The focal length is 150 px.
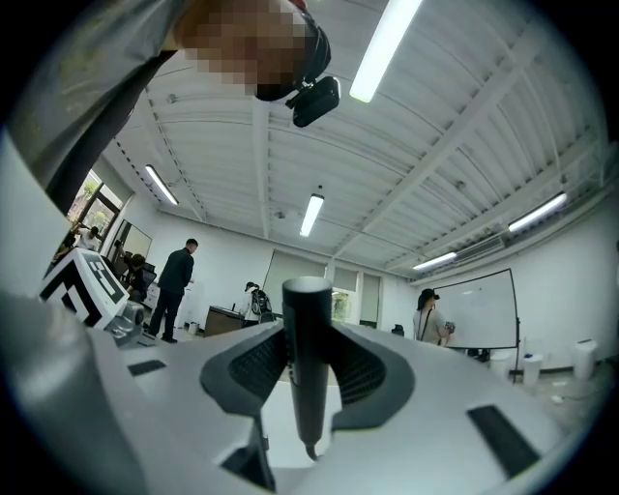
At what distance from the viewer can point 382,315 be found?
3.744 metres

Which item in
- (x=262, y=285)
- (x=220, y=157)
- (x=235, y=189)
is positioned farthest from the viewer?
(x=262, y=285)

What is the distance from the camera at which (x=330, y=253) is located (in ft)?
12.759

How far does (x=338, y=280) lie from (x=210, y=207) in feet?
12.619

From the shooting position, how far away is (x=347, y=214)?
8.436ft

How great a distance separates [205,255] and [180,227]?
4.149 ft

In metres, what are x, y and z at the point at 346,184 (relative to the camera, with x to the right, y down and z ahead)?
(0.510, -0.951, 1.972)

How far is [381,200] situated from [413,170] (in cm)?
69.2

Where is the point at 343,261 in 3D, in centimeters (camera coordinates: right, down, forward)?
(94.6, 32.8, 418.5)

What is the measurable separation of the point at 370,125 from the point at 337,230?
211.8cm

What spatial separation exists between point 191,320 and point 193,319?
0.082 metres

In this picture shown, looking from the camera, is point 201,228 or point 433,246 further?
point 201,228

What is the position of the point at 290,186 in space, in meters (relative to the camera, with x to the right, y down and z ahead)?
(-0.326, -1.018, 2.202)

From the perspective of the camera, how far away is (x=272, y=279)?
3609 mm

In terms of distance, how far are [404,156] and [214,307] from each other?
3873mm

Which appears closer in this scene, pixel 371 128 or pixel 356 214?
pixel 371 128

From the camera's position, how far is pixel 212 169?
204.3 centimetres

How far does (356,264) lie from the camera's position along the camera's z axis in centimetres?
424.4

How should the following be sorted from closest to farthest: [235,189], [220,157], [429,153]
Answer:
1. [429,153]
2. [220,157]
3. [235,189]

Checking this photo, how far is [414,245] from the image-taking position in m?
2.956

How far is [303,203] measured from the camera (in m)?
2.529

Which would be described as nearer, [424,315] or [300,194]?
[424,315]

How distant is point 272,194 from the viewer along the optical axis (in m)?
2.455
